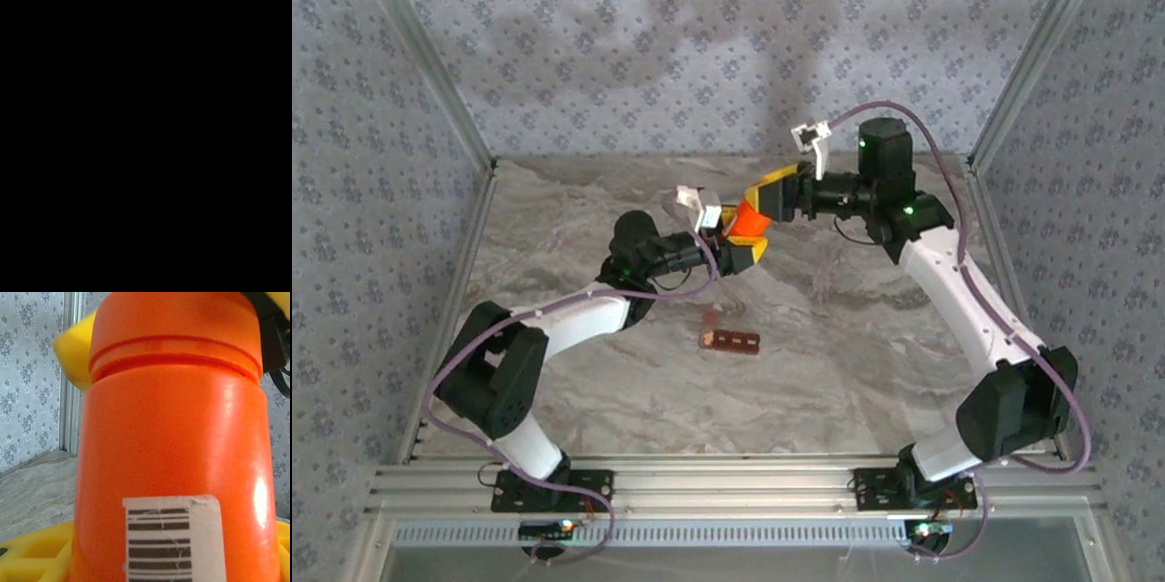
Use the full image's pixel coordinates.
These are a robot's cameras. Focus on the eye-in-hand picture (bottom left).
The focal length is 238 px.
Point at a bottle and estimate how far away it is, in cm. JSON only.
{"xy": [174, 444], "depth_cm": 4.9}
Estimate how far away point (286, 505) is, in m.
0.679
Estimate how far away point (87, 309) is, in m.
0.654
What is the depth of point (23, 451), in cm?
62.3
